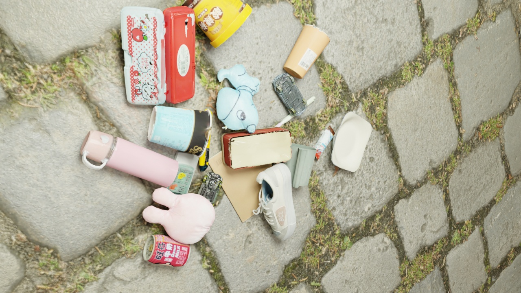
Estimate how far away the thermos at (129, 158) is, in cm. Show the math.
Edge pixels: (82, 143), (176, 175)
Real span parallel to the image plane ≈ 21.4 cm
Span in the image = √((176 − 82)² + (175 − 143)²) = 99 px
Focal length ≈ 370 px
Distance from the camera = focal length × real span ÷ span in the image = 370 × 21.4 ÷ 99 = 80.0 cm
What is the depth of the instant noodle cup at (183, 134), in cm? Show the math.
Edge pixels: (149, 120), (208, 134)
Real span parallel to the image plane ≈ 13.5 cm
Span in the image = √((208 − 149)² + (134 − 120)²) = 61 px
Distance from the camera = focal length × real span ÷ span in the image = 370 × 13.5 ÷ 61 = 81.9 cm
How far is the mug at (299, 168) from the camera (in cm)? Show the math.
Edge pixels: (304, 145), (293, 187)
Real span parallel to the image plane ≈ 11.7 cm
Span in the image = √((304 − 293)² + (187 − 145)²) = 43 px
Distance from the camera = focal length × real span ÷ span in the image = 370 × 11.7 ÷ 43 = 100.7 cm
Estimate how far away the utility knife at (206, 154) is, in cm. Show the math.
Edge pixels: (208, 108), (203, 171)
Real span parallel to the image plane ≈ 15.2 cm
Span in the image = √((208 − 203)² + (171 − 108)²) = 63 px
Distance from the camera = focal length × real span ÷ span in the image = 370 × 15.2 ÷ 63 = 89.3 cm
